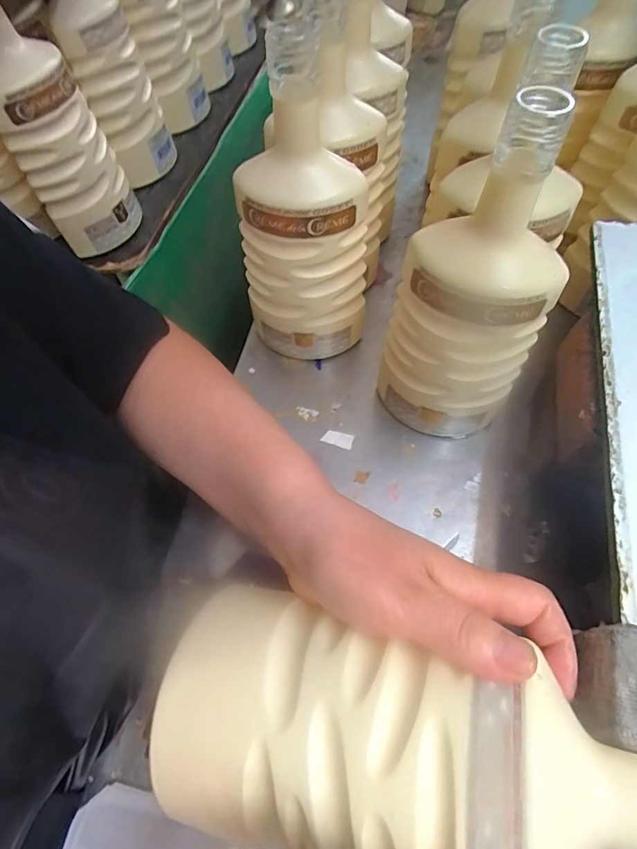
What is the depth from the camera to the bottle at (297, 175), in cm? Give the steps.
Edge pixels: (275, 19), (325, 358)
True size parallel to the image plane ≈ 28.1 cm
Size in pixels = √((325 - 275)² + (358 - 19)²) = 343 px
Focal length ≈ 450 px
Depth = focal length · true size / size in pixels = 450 · 28.1 / 343 = 36.9 cm
